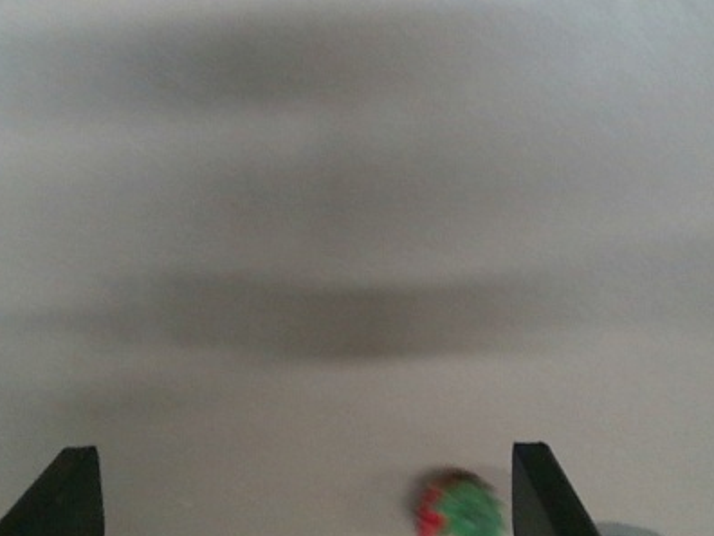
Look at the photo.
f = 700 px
State whether the red-green strawberry seen at (460, 511) appears left or right of the gripper.
A: right
B: left
A

How deep is the red-green strawberry seen at (460, 511) relative to the fingertips, in the gripper's pointing direction?
A: 2.9 cm
B: 1.7 cm
C: 4.8 cm
D: 8.0 cm
D

The red-green strawberry seen at (460, 511) relative to the end effector axis, up/down, as seen from the wrist camera?
A: up: 6.1 cm
B: down: 6.1 cm
B

